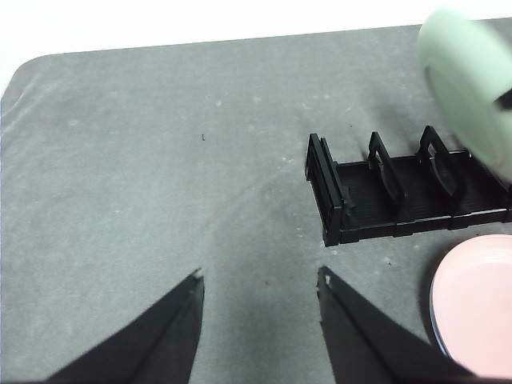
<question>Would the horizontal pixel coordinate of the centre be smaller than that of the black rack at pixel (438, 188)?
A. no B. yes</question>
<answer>B</answer>
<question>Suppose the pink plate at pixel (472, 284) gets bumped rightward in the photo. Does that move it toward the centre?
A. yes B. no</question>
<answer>B</answer>
